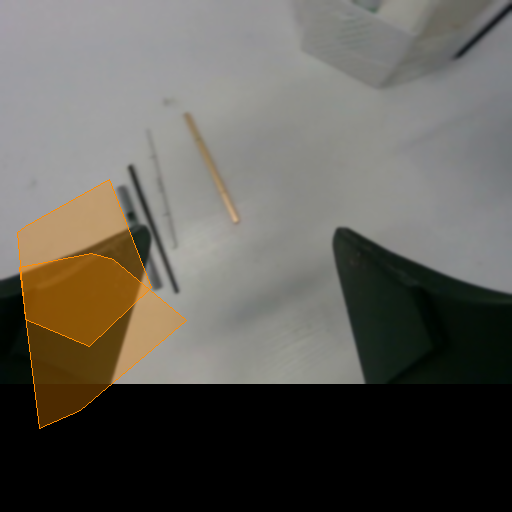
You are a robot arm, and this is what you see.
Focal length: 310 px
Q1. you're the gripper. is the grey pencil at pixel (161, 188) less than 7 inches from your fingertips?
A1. no

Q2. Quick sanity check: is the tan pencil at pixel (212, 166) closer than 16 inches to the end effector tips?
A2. yes

